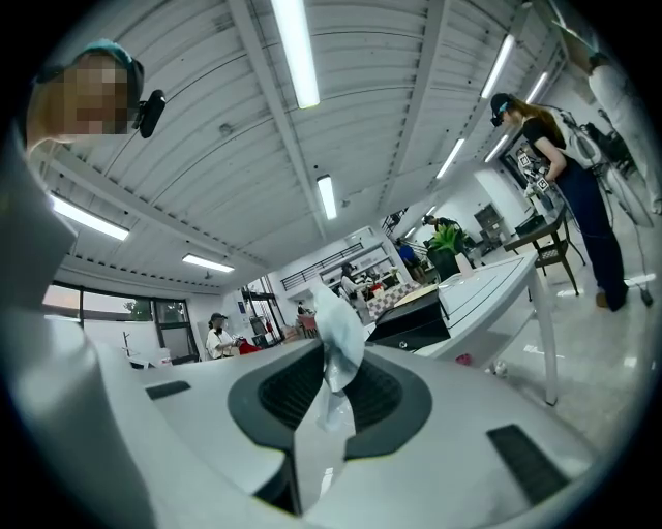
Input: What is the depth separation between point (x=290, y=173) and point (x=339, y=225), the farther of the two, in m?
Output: around 2.35 m
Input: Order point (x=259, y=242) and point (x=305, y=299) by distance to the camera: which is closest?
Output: point (x=259, y=242)
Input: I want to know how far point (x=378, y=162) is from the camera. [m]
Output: around 2.72 m
